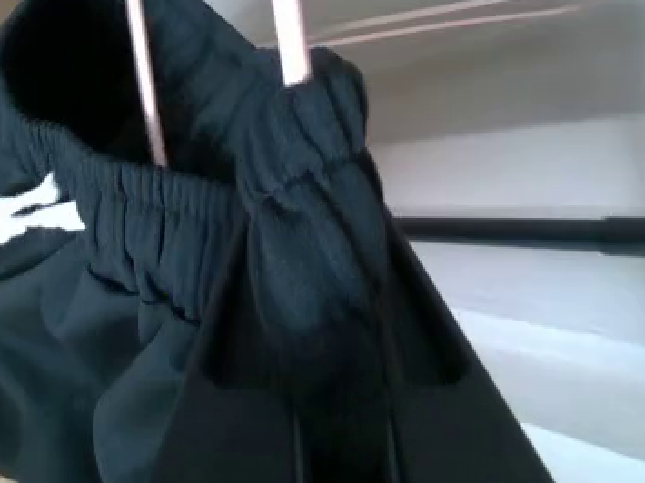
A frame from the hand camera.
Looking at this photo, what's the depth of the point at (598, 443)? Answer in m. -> Around 0.697 metres.
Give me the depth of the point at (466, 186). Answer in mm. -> Around 703 millimetres.
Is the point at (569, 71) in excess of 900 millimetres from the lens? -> No.
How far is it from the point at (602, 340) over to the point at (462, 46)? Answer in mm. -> Around 348 millimetres.
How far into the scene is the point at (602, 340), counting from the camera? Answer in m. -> Around 0.649 metres.
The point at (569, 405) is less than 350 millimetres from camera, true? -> No.
